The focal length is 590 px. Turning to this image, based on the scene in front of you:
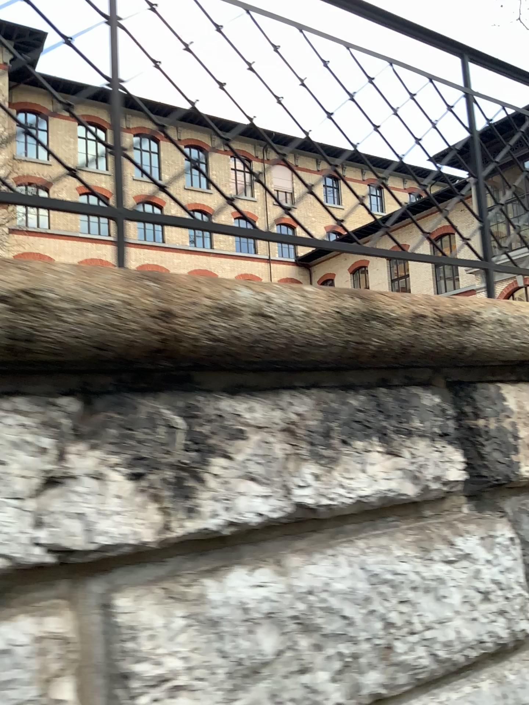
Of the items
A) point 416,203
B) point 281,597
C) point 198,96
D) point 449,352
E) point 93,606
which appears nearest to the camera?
point 93,606

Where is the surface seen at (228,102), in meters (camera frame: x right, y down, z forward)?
(-0.09, -0.66, 1.59)

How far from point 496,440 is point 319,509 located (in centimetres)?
72

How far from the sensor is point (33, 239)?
1.23 meters

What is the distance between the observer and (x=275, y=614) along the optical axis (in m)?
1.30

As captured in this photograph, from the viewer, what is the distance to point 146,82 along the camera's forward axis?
4.79 feet

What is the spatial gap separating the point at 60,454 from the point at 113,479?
114 millimetres

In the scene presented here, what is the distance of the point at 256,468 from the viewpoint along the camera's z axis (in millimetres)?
1345

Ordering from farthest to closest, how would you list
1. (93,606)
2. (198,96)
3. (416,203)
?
(416,203) > (198,96) > (93,606)

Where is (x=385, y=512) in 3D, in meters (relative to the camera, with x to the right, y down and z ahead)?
(0.34, 0.47, 1.65)

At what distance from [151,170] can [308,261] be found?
0.49m

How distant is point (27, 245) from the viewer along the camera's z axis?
4.00 feet

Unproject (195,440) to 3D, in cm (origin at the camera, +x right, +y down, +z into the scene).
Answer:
(-15, 21, 128)

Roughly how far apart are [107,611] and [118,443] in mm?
331

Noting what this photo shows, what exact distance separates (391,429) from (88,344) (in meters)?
0.87

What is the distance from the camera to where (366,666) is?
142 cm

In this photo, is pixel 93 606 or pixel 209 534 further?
pixel 209 534

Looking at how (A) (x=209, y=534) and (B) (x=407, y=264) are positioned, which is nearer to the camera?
(A) (x=209, y=534)

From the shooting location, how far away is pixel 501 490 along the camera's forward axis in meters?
1.84

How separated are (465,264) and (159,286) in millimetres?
1228

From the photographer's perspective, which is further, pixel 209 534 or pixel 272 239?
pixel 272 239

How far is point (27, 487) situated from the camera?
1087mm

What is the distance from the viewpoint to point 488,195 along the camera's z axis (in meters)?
2.11
